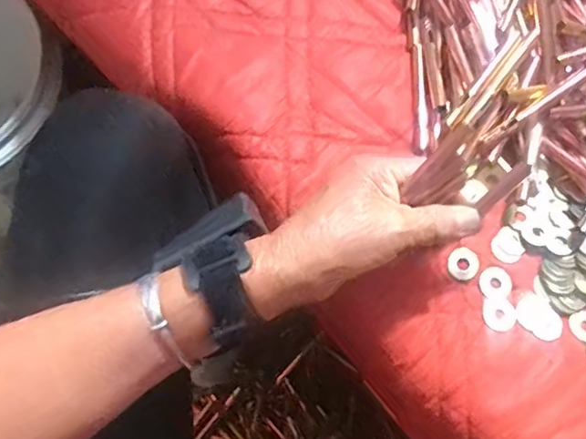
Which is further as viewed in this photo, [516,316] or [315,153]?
[315,153]

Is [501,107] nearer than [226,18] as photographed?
Yes

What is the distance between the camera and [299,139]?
42.1cm

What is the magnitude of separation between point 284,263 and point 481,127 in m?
0.195

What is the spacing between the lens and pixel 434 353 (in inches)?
14.81

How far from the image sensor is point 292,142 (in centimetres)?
42.0

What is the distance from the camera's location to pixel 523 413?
356 millimetres

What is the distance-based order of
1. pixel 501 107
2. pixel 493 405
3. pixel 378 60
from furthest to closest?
pixel 378 60 > pixel 501 107 > pixel 493 405

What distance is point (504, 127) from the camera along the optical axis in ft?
1.293

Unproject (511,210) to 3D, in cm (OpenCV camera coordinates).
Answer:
(15.6, -0.6, 40.0)

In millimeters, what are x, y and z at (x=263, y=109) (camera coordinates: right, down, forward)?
(-21, -81, 425)

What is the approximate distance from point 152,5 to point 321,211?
253mm

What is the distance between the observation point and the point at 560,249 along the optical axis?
1.281ft

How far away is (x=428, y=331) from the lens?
0.380 meters

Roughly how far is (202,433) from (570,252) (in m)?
0.505

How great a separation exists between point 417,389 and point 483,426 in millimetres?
47

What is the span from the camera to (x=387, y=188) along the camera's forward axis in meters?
0.322

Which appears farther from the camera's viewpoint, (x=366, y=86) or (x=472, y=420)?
(x=366, y=86)

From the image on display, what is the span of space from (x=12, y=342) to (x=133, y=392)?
0.225ft

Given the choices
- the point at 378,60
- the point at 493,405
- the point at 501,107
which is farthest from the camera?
the point at 378,60

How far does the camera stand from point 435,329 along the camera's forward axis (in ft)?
1.247

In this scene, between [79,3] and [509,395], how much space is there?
1.423ft

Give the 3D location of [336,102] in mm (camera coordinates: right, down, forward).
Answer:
(33, -89, 433)
